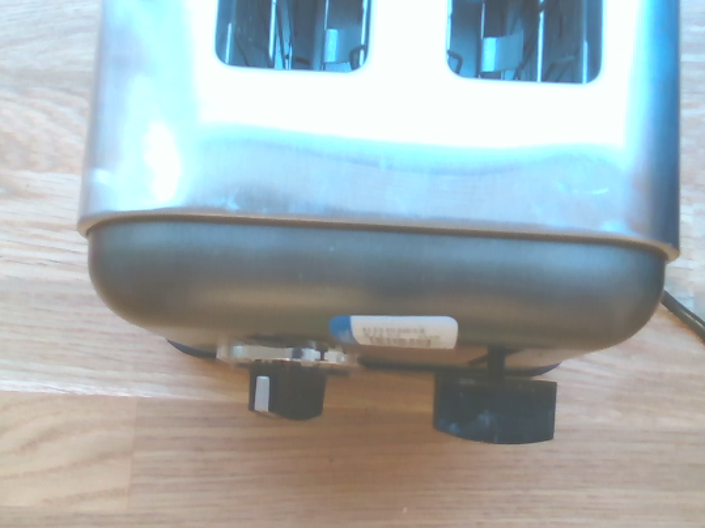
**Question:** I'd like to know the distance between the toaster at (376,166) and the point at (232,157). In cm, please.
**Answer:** Roughly 3.4 cm.

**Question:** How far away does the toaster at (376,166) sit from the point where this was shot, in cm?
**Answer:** Maybe 18.9 cm.

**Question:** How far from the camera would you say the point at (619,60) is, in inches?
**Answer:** About 7.6 in from the camera.

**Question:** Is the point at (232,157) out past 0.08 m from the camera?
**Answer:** Yes

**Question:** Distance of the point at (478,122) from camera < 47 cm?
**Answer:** Yes

